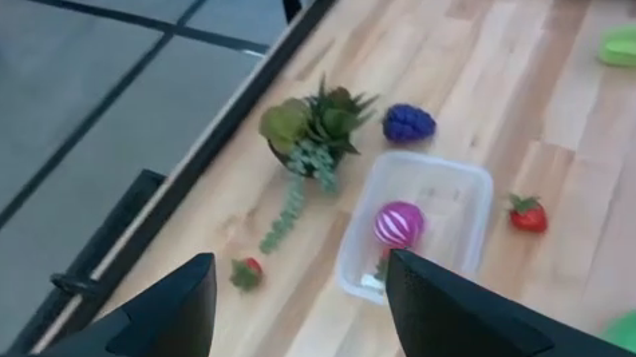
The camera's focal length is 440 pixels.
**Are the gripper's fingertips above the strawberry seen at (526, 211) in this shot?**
no

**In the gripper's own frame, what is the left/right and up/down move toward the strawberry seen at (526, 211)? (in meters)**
right 0.261m; down 0.111m

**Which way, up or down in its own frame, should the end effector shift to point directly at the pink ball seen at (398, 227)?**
down

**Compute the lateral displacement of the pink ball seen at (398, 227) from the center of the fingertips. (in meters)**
right 0.130m

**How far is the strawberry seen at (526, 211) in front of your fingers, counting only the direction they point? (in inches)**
approximately 12.2in

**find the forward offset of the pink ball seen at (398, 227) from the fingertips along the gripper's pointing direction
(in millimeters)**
approximately 305mm

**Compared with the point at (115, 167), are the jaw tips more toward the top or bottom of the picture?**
bottom

